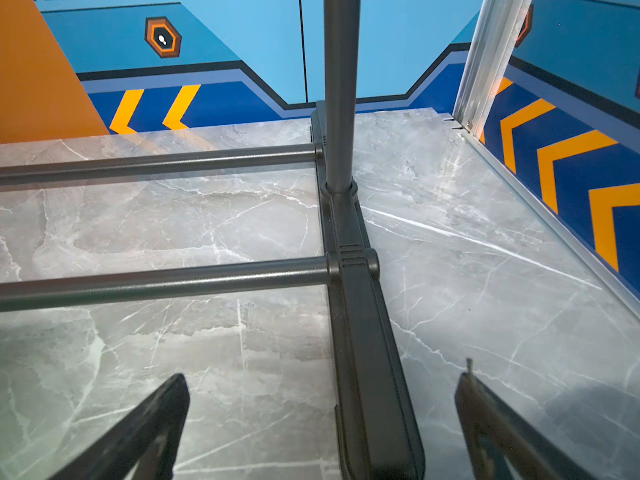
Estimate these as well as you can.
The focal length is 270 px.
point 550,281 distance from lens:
8 inches
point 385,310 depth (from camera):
7 inches
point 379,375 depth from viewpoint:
5 inches
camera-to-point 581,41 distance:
11 inches
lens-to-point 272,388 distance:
7 inches
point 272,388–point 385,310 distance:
3 inches
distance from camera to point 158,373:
7 inches
